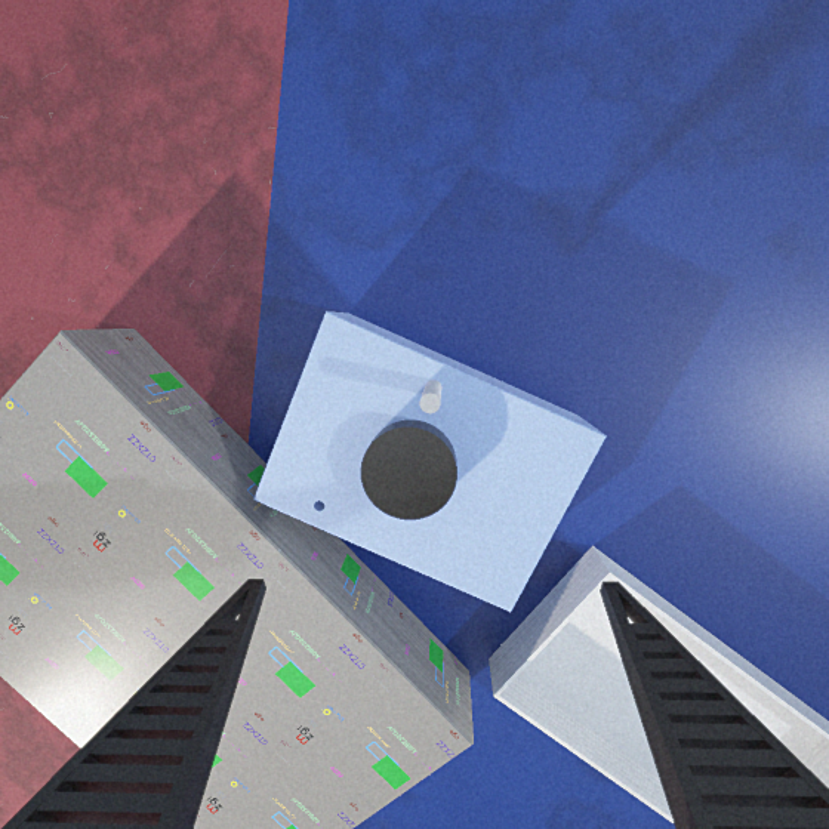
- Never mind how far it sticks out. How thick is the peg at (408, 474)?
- 3 cm
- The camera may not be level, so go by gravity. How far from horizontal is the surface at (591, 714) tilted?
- 0 deg
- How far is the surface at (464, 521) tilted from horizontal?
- 0 deg
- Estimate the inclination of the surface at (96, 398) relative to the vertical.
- 90 deg
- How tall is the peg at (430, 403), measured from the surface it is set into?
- 3 cm
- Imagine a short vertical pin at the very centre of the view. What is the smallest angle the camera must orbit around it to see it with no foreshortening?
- 78 deg
